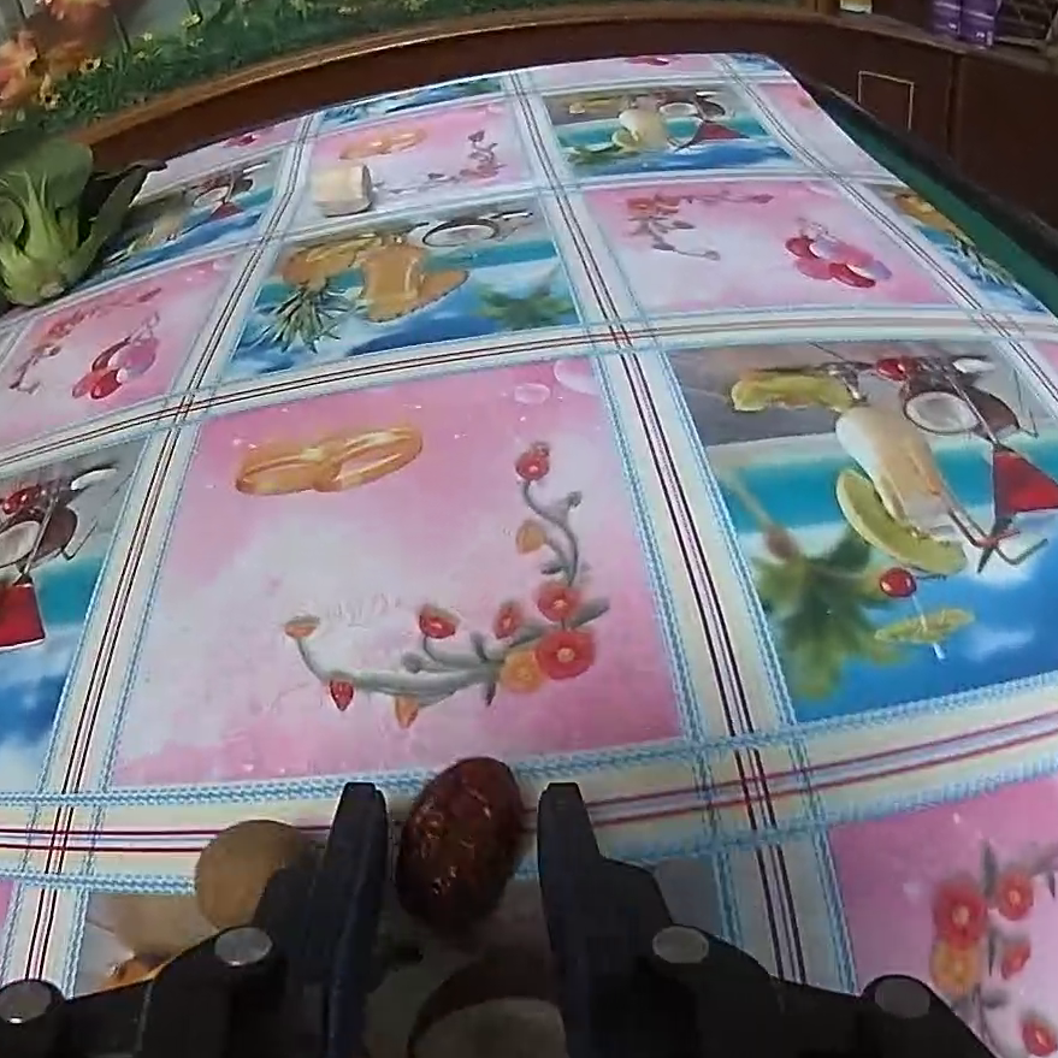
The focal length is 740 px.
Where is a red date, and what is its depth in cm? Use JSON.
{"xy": [459, 841], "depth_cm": 11.5}
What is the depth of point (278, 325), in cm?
25.9
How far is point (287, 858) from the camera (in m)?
0.112
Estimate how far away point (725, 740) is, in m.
0.132
